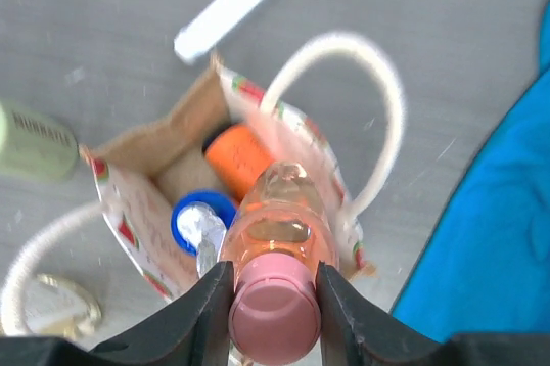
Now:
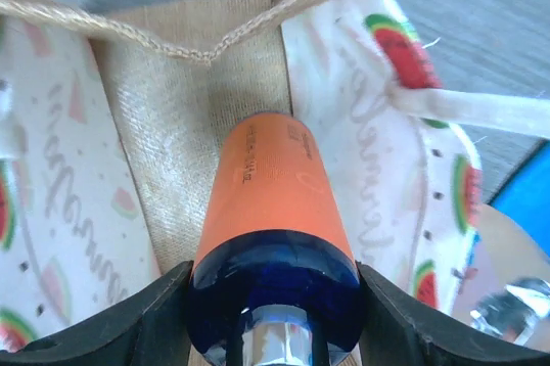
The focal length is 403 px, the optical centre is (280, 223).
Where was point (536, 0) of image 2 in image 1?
[428, 90]
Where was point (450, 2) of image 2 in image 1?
[373, 101]
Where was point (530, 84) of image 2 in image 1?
[442, 136]
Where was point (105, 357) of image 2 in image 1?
on the gripper
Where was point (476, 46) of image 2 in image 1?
hidden
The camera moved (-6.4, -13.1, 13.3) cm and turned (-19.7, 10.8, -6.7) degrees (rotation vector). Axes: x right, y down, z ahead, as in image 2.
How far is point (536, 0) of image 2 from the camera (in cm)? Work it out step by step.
Same point in image 1: (428, 90)
Lens distortion: small
Corrected for the turn = (428, 90) rotated by (19.7, -10.8, 6.7) degrees = (390, -59)
Parallax in x = 390 - 536 = -146 px
Pixels from centre = 390 - 280 = 110 px
Depth = (focal length * move right - pixels from centre * move ahead) / parallax = (403 * (-6.4) - 110 * 13.3) / (-146) = (-2579.2 - 1463) / (-146) = -4042.2 / (-146) = 27.7 cm
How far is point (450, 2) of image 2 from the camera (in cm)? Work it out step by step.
Same point in image 1: (373, 101)
Lens distortion: small
Corrected for the turn = (373, 101) rotated by (19.7, -10.8, 6.7) degrees = (329, -58)
Parallax in x = 329 - 450 = -121 px
Pixels from centre = 329 - 280 = 49 px
Depth = (focal length * move right - pixels from centre * move ahead) / parallax = (403 * (-6.4) - 49 * 13.3) / (-121) = (-2579.2 - 651.7) / (-121) = -3230.9 / (-121) = 26.7 cm
